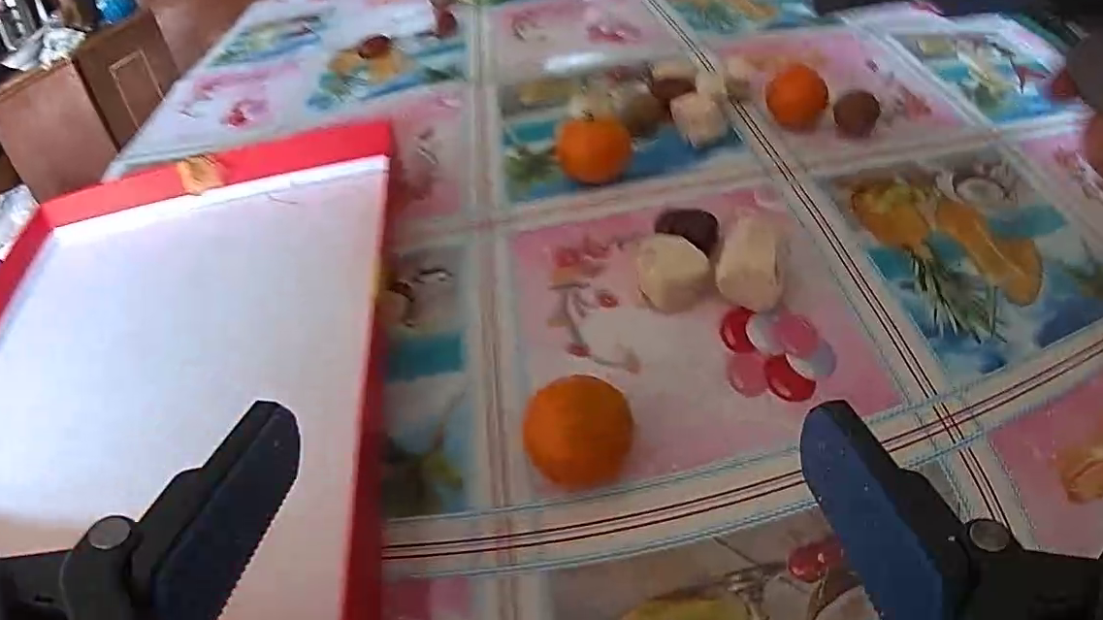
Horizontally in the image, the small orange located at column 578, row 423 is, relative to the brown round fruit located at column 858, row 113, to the left.
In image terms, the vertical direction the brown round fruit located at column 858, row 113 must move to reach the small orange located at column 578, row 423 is down.
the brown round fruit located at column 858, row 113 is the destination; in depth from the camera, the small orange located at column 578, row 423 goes farther
